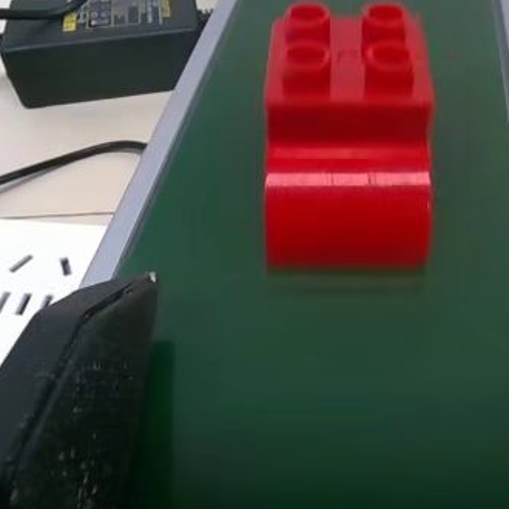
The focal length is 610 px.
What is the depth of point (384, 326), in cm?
11.5
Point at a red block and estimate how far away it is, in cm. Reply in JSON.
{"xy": [349, 133], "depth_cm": 11.9}
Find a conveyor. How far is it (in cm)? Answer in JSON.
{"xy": [349, 372], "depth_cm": 10.7}
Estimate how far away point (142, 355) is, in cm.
9.1
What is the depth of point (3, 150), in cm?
27.6
